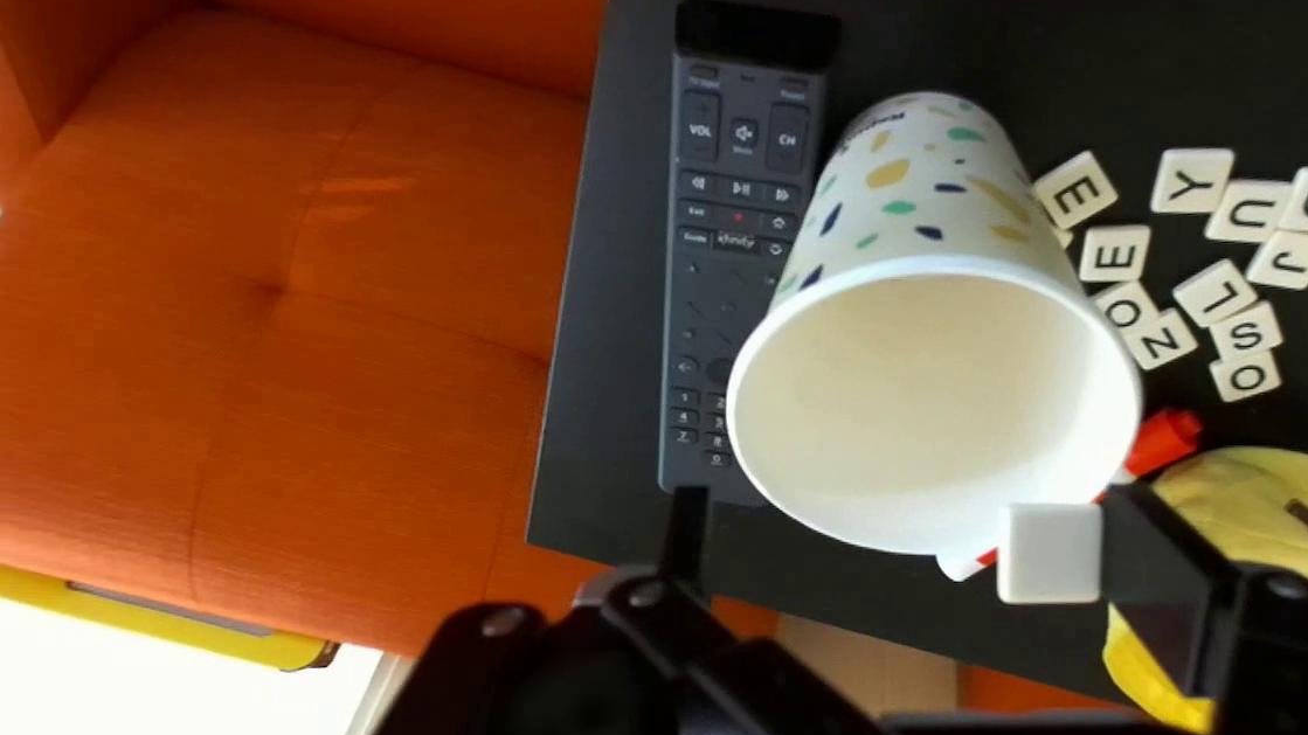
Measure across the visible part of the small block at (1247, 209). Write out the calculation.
Actual size: about 1.9 cm
Edges: (1245, 242), (1249, 180)
Size in pixels = sqrt((1249 - 1245)^2 + (242 - 180)^2) = 62 px
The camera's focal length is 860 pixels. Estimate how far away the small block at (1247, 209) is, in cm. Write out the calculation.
Distance = focal length * actual size / size in pixels = 860 * 1.9 / 62 = 26.4 cm
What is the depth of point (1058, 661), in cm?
44.2
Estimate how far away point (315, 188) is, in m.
0.630
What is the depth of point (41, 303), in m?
0.578
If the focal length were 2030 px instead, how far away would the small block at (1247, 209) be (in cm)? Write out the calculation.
Distance = focal length * actual size / size in pixels = 2030 * 1.9 / 62 = 62.2 cm
